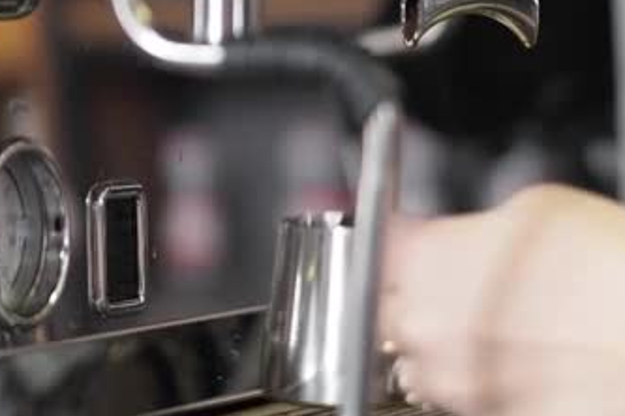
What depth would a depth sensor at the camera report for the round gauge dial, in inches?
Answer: 41.8 inches.
